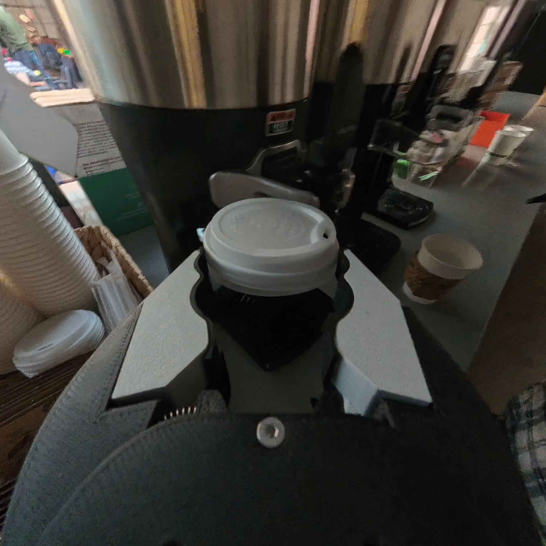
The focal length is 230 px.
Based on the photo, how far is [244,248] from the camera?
0.117 m

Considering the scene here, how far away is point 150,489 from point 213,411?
17mm

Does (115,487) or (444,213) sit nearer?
(115,487)

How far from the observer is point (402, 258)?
1.740ft

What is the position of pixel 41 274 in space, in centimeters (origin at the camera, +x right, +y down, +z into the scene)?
(-29.4, 0.2, 29.0)

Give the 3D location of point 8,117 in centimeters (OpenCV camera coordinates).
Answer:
(-41.5, -24.3, 35.9)

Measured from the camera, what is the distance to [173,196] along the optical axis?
241mm

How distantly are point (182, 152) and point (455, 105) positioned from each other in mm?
592

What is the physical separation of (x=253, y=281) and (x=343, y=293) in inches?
1.76

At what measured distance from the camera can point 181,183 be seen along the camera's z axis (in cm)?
22.6

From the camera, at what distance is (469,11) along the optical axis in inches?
15.59

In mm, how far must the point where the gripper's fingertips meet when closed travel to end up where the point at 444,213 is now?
741

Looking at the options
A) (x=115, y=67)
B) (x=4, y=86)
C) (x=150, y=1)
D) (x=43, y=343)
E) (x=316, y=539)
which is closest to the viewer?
(x=316, y=539)

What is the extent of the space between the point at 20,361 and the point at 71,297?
9.3 cm

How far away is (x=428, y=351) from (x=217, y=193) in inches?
8.37

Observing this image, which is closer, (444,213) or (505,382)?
(444,213)

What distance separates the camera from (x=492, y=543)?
37 millimetres

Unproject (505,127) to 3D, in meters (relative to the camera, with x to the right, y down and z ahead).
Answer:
(0.993, -0.620, 0.977)

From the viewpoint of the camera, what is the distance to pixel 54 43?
11.765ft

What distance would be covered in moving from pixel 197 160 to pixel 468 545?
24.5 cm

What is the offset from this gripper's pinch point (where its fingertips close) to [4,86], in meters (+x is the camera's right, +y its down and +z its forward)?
(-0.410, -0.270, 0.199)

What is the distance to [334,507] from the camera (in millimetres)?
40

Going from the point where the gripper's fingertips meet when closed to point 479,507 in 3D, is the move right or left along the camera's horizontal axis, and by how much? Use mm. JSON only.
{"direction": "right", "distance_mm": 38}

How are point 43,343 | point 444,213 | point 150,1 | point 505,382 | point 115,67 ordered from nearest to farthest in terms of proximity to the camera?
point 150,1 → point 115,67 → point 43,343 → point 444,213 → point 505,382

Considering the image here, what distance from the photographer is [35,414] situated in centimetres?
23.9

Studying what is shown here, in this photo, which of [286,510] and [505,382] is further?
[505,382]

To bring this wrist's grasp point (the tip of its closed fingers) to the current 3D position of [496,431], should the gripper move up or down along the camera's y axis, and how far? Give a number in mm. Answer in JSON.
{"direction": "down", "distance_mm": 52}
